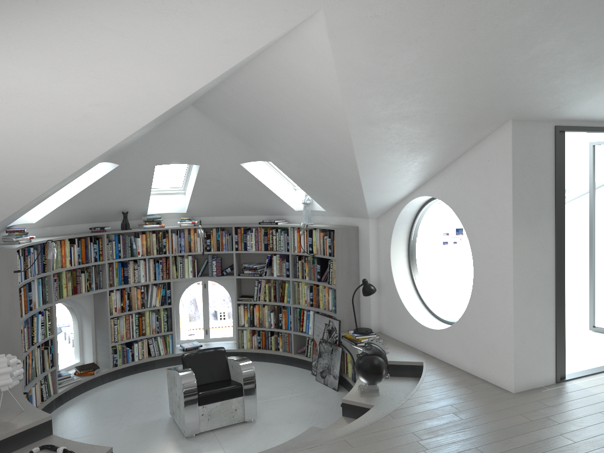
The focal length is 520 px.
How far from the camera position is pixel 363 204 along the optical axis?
6.14 metres

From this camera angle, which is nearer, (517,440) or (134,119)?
(134,119)

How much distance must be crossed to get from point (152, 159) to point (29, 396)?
3.01m

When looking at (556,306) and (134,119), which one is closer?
(134,119)

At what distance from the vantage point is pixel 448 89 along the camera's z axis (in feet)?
12.8

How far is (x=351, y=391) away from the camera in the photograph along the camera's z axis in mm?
5292

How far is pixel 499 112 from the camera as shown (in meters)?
4.42

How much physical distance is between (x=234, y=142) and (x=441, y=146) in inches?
103

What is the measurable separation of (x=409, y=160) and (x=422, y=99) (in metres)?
1.15

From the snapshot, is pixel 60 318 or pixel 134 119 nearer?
pixel 134 119

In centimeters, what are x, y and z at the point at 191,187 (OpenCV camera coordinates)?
(-159, -34, 749)

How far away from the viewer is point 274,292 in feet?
25.3

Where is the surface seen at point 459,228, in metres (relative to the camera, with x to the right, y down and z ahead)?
(9.86, 1.11, 32.78)

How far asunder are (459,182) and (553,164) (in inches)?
34.2

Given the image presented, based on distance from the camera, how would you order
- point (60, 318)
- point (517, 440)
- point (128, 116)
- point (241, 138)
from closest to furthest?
point (128, 116) → point (517, 440) → point (241, 138) → point (60, 318)

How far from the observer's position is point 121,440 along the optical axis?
548 cm

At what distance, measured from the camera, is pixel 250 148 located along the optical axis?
20.9 feet

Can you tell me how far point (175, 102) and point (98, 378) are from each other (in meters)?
5.05

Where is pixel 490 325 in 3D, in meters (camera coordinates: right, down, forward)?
(1.78, 1.09, 4.94)

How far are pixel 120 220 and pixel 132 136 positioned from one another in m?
3.76

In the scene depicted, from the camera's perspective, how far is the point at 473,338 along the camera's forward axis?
16.9 ft

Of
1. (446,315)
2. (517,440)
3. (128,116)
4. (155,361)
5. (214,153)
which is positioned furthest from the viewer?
(446,315)

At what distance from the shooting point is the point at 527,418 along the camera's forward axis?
13.8 feet
